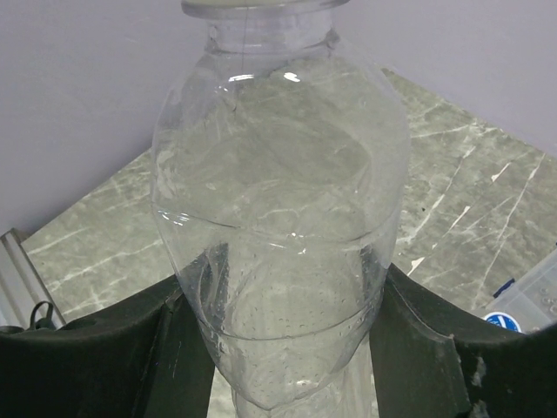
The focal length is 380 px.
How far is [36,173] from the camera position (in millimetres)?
658

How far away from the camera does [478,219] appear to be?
1.751ft

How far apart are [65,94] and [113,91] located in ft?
0.237

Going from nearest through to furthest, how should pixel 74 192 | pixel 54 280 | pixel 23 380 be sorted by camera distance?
pixel 23 380, pixel 54 280, pixel 74 192

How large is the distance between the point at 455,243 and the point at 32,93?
2.148 ft

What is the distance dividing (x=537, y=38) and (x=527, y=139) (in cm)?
16.7

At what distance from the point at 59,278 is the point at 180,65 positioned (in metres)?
0.416

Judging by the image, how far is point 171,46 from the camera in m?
0.673

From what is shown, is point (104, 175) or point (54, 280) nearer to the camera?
point (54, 280)

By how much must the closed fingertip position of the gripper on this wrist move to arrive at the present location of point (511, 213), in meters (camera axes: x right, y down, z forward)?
(0.337, -0.011, 0.379)

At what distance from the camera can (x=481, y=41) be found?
53.9 centimetres

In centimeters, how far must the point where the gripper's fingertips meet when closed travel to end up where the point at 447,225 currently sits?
46.0

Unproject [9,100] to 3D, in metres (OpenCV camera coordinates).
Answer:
(-0.382, -0.154, 0.566)

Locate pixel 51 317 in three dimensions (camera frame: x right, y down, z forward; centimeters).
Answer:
(-33.6, 16.1, 58.9)

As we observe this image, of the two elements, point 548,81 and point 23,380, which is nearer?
point 23,380

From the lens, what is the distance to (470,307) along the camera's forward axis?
47.6 cm

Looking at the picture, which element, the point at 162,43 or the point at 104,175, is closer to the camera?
the point at 162,43

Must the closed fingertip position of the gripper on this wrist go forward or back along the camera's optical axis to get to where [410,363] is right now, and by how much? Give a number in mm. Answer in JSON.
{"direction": "back", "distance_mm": 74}

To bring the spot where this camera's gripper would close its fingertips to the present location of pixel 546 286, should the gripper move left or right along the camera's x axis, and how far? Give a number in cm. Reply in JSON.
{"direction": "right", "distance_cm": 32.1}

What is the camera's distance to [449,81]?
63.3 cm

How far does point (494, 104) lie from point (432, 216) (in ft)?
0.733

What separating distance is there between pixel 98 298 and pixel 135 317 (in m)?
0.578

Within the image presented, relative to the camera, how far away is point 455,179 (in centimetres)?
57.4

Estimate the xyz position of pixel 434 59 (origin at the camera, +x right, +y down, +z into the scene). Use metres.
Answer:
(0.270, -0.258, 0.628)

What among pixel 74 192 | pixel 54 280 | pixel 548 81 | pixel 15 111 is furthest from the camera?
pixel 74 192

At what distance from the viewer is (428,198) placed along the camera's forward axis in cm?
56.8

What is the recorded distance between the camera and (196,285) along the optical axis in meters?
0.108
